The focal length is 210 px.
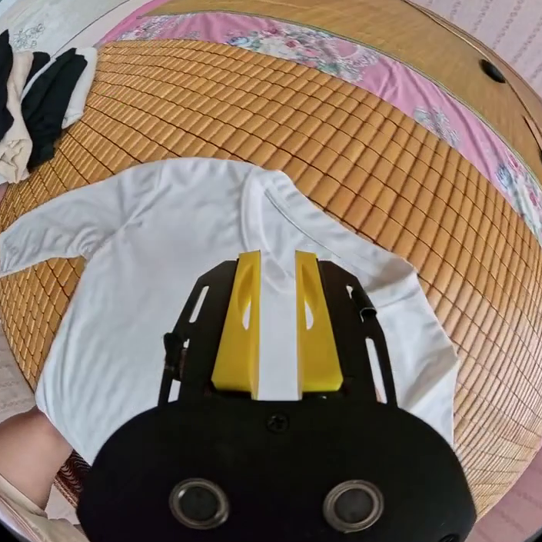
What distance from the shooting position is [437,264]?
9.54 inches

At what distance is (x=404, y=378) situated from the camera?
23.0cm

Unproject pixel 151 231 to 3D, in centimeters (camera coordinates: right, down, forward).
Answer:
(-16.5, -5.2, 26.8)

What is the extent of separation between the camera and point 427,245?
0.806 feet

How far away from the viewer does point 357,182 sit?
0.850 ft

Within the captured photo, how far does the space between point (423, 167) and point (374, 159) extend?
0.283 feet

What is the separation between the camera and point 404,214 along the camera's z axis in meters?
0.251

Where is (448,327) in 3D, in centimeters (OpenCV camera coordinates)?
(24.5, 8.5, 23.4)

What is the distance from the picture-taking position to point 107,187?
0.271 m

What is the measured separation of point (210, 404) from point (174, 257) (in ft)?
0.799

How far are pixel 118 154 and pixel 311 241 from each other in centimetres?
36.0

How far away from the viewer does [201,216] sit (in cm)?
26.0

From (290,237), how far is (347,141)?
17.3 centimetres

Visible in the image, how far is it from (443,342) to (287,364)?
205 mm

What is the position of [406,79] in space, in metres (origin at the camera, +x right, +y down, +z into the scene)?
(0.277, -0.386, 0.274)

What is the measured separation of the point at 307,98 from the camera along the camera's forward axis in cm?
28.1

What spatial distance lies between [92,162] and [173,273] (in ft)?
0.959

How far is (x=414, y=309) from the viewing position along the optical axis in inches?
9.00
